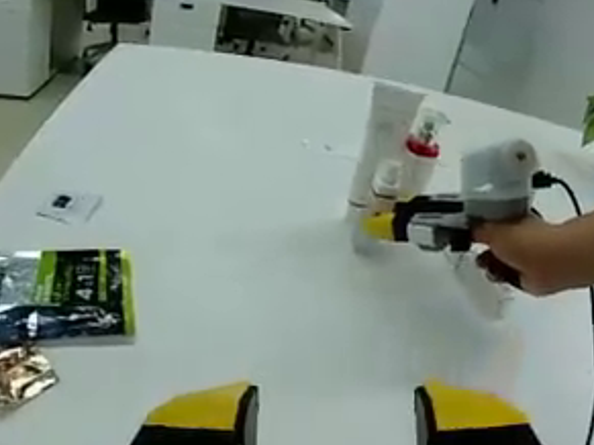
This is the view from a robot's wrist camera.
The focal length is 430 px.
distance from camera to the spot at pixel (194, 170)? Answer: 57.7 cm
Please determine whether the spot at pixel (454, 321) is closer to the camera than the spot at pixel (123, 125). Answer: yes
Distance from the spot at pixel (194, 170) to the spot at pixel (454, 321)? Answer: 38.2 cm
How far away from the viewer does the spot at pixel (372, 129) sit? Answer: 47.5 cm
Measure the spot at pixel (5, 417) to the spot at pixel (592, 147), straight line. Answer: 170.8 cm
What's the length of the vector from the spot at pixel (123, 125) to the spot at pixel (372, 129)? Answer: 41.0 cm
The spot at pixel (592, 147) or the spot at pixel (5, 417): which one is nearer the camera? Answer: the spot at pixel (5, 417)
